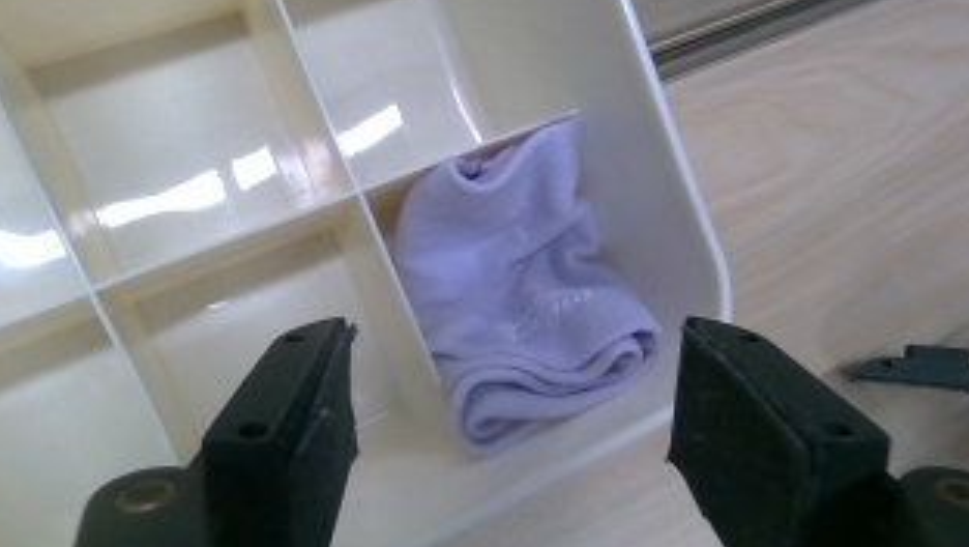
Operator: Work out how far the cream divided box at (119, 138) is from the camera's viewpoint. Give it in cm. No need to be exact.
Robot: Roughly 17 cm
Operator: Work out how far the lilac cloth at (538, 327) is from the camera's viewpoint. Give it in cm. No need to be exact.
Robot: Roughly 17 cm
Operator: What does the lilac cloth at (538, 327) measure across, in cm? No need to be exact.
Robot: Roughly 5 cm
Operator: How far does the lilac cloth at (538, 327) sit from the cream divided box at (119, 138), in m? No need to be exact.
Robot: Roughly 0.12 m
